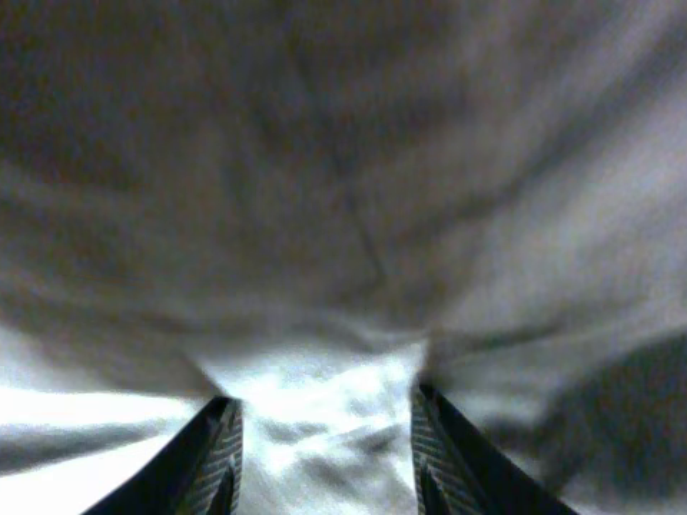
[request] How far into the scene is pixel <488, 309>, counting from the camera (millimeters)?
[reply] About 94 millimeters.
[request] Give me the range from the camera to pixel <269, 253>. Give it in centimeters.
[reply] About 7.9 centimeters.
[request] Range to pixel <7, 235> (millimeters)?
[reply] About 69 millimeters.
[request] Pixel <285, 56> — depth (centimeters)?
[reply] About 6.2 centimeters.
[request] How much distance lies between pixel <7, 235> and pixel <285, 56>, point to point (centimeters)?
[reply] About 5.1 centimeters.
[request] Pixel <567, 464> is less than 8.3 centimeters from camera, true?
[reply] No.
